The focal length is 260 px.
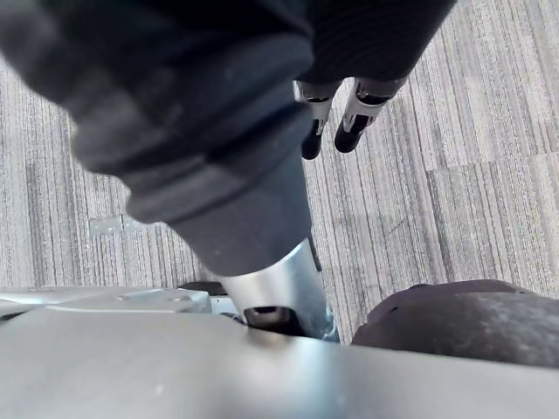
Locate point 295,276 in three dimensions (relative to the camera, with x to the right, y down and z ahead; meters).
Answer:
(0.007, 0.017, 0.078)

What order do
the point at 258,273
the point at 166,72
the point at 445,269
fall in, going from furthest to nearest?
the point at 445,269, the point at 258,273, the point at 166,72

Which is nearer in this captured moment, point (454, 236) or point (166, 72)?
point (166, 72)

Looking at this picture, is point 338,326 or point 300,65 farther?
point 338,326

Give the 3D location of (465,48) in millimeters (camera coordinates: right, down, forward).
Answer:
(331, -293, 453)

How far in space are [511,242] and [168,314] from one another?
52.8cm

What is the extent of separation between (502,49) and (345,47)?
0.57 meters

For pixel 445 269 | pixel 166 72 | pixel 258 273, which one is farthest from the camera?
pixel 445 269

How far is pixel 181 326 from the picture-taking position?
0.08m

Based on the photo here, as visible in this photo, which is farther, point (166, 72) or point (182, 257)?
point (182, 257)

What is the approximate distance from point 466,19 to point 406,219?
370 mm

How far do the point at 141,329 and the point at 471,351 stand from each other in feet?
0.28

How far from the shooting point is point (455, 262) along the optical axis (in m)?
0.42

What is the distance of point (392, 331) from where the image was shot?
0.253 ft

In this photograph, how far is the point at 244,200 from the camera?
0.06 meters

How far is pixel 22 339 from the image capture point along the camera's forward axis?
8.2cm

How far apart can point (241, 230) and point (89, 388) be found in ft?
0.17

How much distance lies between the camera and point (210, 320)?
82 millimetres

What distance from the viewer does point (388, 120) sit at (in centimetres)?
45.2

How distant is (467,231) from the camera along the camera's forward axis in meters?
0.42

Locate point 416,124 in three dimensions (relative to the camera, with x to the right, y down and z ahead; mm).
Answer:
(242, -159, 448)

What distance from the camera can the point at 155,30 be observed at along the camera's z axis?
45 mm
